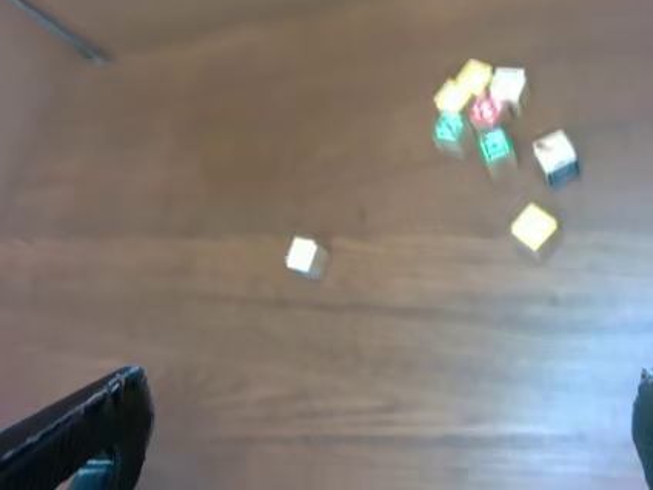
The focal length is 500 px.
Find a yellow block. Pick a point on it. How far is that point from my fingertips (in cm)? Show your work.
Where the fingertips would meet: pixel (388, 393), depth ≈ 9.5 cm
Yellow block: pixel (536, 225), depth ≈ 42.9 cm
Forward = object depth - fingertip depth = 42.9 - 9.5 = 33.4 cm
Right of the fingertips ≈ 12.6 cm
Down from the fingertips ≈ -2.2 cm
Straight-line distance = √(forward² + right² + down²) = √(33.4² + 12.6² + (-2.2)²) = 35.8 cm
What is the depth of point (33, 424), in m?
0.068
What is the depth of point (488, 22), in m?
0.587
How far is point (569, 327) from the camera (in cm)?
41.5
